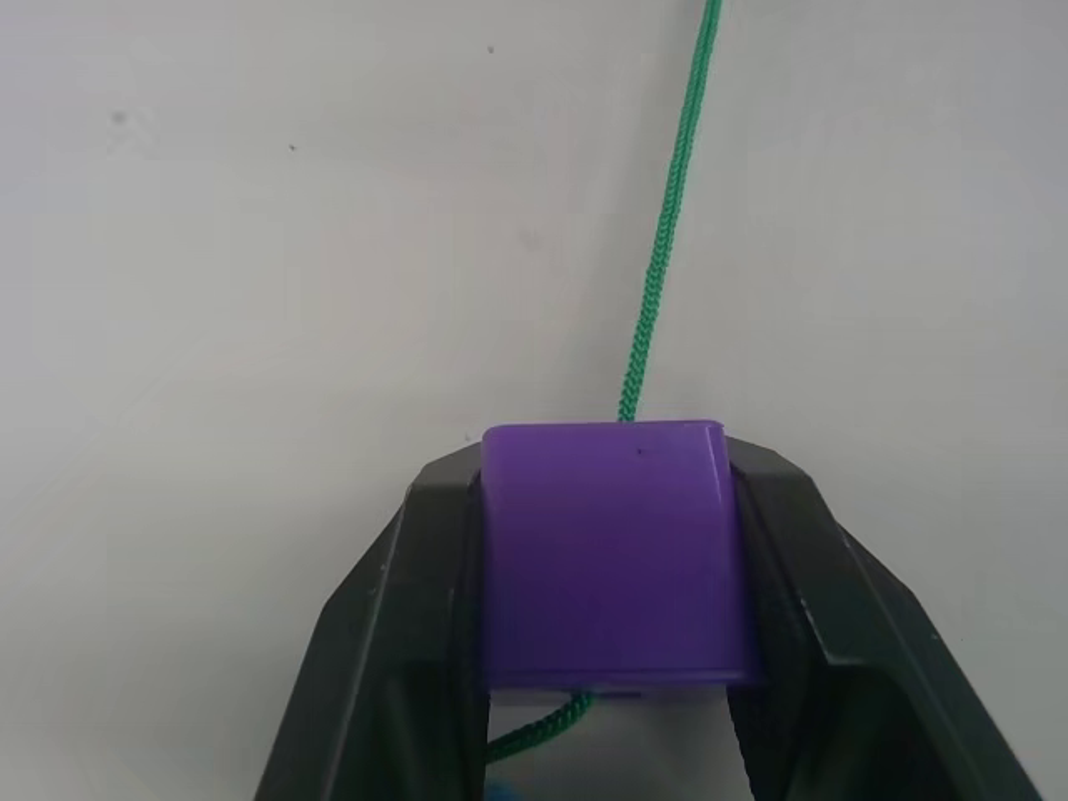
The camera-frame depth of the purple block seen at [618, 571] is 7.2 centimetres.
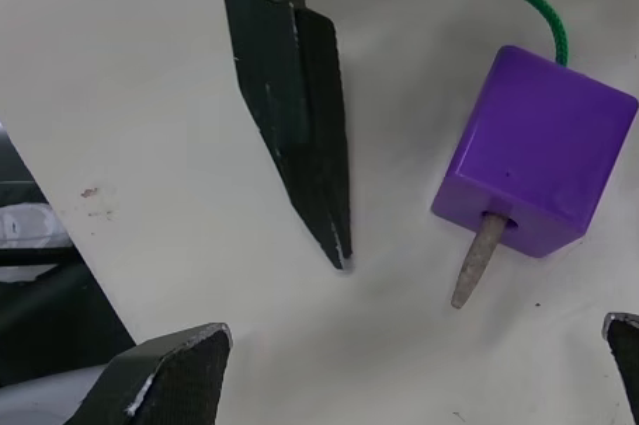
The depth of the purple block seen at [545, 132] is 10.5 centimetres.
